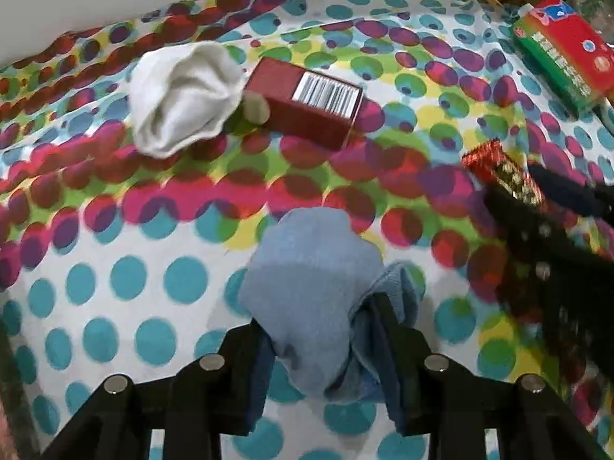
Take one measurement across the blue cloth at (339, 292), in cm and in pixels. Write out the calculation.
True size ~ 5.2 cm
Edge pixels: (281, 359), (378, 249)
Size in the image = sqrt((378 - 281)**2 + (359 - 249)**2) = 147 px
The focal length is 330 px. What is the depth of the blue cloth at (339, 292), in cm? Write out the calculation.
Distance = focal length * true size / size in the image = 330 * 5.2 / 147 = 11.7 cm
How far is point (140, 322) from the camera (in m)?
0.141
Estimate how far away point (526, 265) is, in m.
0.163
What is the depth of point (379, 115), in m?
0.202
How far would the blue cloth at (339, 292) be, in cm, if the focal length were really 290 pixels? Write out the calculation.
Distance = focal length * true size / size in the image = 290 * 5.2 / 147 = 10.3 cm
